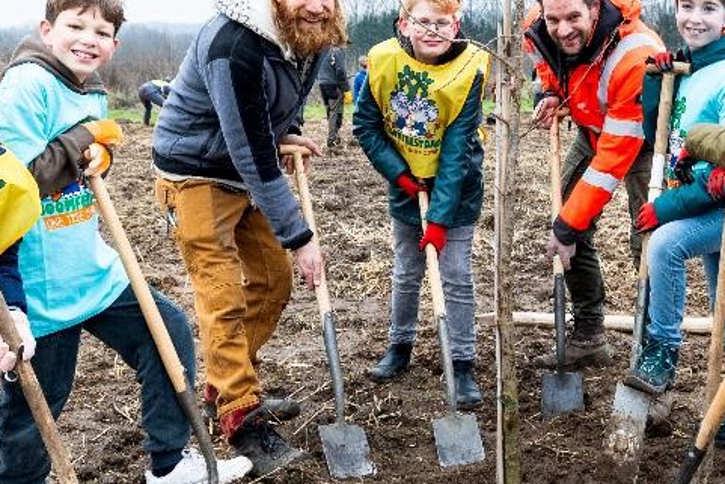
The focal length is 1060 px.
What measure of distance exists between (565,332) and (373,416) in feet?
4.33

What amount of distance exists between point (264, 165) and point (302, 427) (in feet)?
4.60

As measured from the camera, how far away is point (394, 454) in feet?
15.8

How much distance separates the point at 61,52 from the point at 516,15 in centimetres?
165

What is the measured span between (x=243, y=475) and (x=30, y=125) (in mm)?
1702

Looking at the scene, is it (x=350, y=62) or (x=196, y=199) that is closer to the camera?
(x=196, y=199)

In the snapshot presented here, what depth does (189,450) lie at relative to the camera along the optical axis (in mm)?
4646

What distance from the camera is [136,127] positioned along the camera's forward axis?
1979 cm

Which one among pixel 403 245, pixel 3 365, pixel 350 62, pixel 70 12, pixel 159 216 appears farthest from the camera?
pixel 350 62

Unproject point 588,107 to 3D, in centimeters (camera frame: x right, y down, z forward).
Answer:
(112, -67, 524)

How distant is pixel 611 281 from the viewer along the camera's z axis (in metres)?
7.82

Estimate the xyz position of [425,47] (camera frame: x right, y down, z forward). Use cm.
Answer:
(30, -90, 502)

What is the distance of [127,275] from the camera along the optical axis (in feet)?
13.7

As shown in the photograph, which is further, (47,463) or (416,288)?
(416,288)

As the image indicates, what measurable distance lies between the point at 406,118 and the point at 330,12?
36.8 inches

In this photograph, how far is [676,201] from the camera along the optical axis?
449 cm

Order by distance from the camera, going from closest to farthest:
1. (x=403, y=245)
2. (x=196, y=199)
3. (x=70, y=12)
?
(x=70, y=12)
(x=196, y=199)
(x=403, y=245)

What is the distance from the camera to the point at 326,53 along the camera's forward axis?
4847 mm

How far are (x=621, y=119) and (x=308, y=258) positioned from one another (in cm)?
155

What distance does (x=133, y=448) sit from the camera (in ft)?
16.7

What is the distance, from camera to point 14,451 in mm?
4021

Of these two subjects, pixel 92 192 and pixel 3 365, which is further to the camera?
pixel 92 192

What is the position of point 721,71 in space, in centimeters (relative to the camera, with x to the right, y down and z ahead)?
(157, -75, 458)
